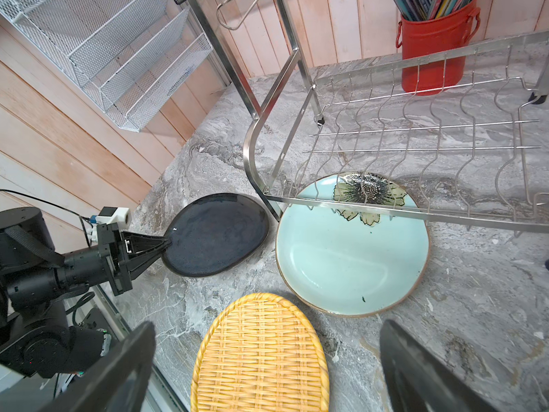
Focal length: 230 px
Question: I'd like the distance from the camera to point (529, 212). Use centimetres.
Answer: 26.5 cm

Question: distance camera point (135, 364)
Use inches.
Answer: 2.7 in

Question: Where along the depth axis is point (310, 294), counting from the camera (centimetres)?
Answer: 29.9 cm

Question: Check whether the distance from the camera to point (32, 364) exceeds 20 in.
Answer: no

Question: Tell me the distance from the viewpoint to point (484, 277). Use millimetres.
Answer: 251 mm

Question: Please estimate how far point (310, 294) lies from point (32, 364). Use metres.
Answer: 0.389 m

